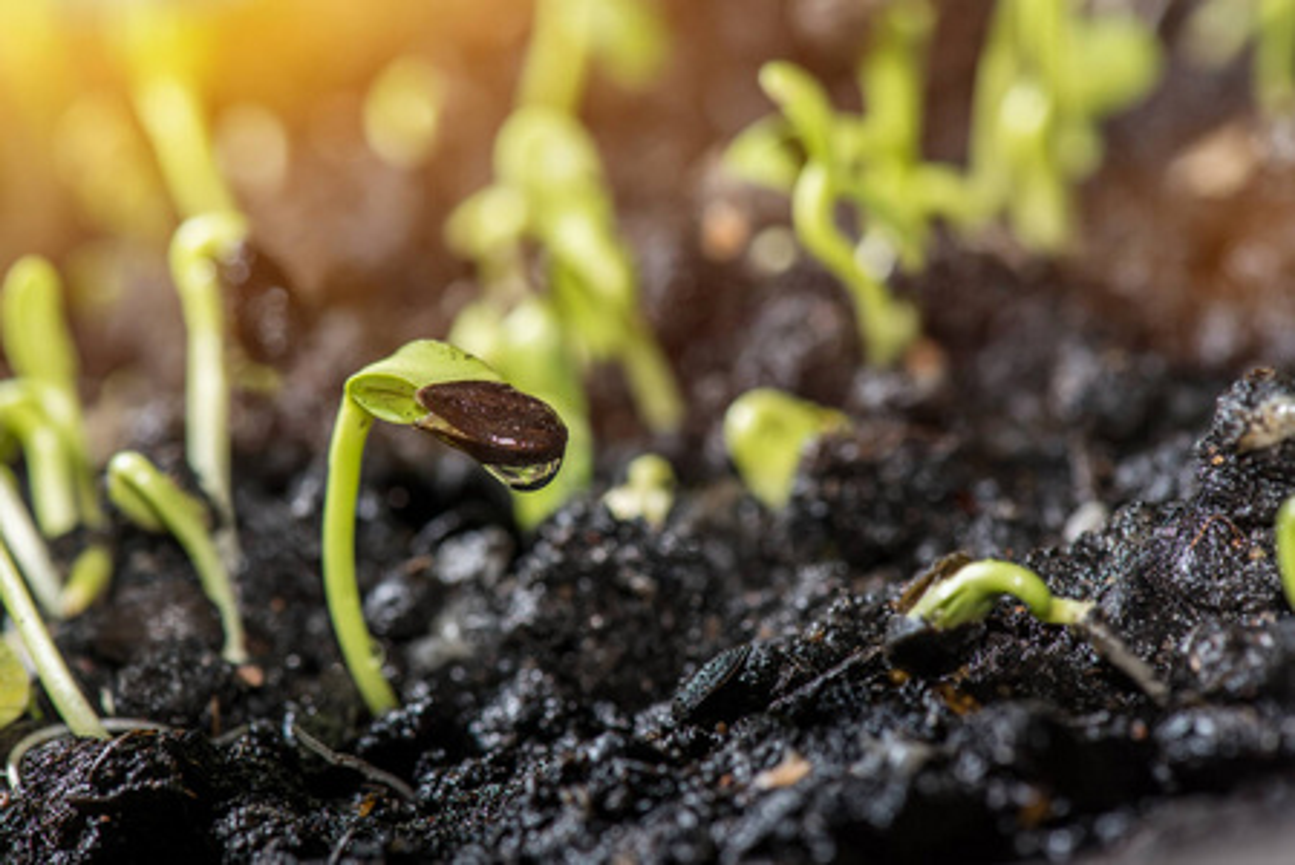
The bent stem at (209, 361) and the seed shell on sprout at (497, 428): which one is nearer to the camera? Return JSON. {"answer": "seed shell on sprout"}
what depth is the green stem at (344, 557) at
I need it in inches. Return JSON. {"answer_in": 5.2}
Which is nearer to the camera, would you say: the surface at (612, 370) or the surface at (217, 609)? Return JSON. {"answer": "surface at (217, 609)"}
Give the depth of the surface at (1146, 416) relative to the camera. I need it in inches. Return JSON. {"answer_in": 6.4}
